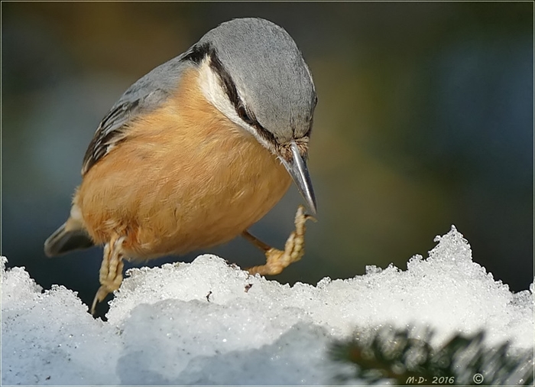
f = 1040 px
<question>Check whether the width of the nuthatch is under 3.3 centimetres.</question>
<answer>no</answer>
